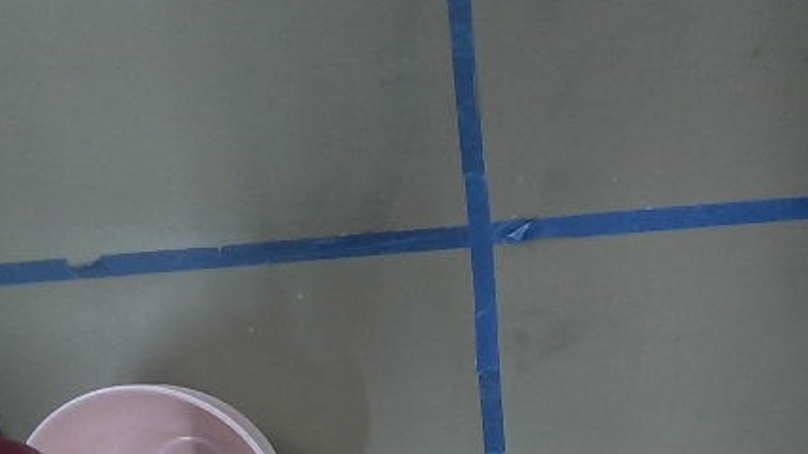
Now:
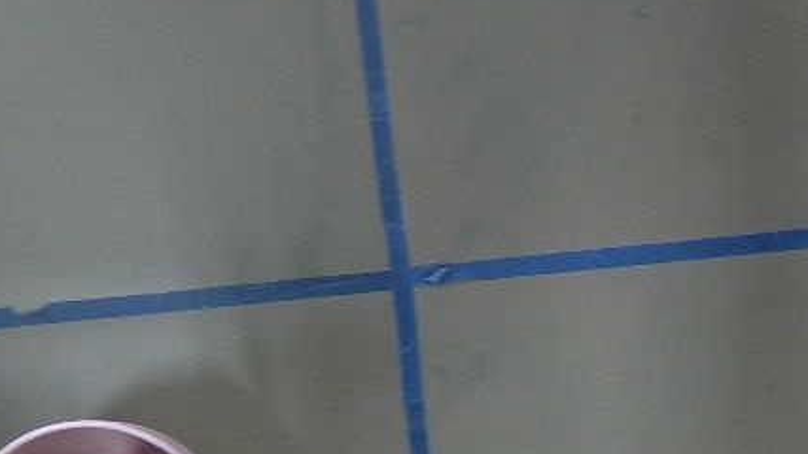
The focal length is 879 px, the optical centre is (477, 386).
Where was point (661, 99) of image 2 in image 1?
[783, 33]
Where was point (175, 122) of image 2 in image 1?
[236, 57]
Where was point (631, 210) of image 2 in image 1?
[741, 162]
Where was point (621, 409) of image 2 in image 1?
[719, 385]
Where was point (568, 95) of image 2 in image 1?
[675, 28]
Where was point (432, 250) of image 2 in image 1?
[515, 203]
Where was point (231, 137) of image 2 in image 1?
[297, 74]
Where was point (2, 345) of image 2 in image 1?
[55, 298]
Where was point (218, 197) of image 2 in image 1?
[282, 142]
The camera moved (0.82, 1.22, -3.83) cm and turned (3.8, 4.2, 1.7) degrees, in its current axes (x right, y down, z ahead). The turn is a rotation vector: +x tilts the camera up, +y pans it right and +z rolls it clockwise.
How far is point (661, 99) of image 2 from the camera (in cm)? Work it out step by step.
Match in image 1: (783, 33)
Lens distortion: small
Corrected for the turn = (783, 33) rotated by (-3.8, -4.2, -1.7) degrees = (697, 98)
Parallax in x = 697 - 661 = 36 px
Pixels from centre = 697 - 477 = 220 px
Depth = (focal length × move right - pixels from centre × move ahead) / parallax = (879 × 0.82 - 220 × (-3.83)) / 36 = (720.78 - (-842.6)) / 36 = 1563.38 / 36 = 43.4 cm
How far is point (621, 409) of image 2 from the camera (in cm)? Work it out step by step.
Match in image 1: (719, 385)
Lens distortion: small
Corrected for the turn = (719, 385) rotated by (-3.8, -4.2, -1.7) degrees = (652, 437)
Parallax in x = 652 - 621 = 31 px
Pixels from centre = 652 - 477 = 175 px
Depth = (focal length × move right - pixels from centre × move ahead) / parallax = (879 × 0.82 - 175 × (-3.83)) / 31 = (720.78 - (-670.25)) / 31 = 1391.03 / 31 = 44.9 cm
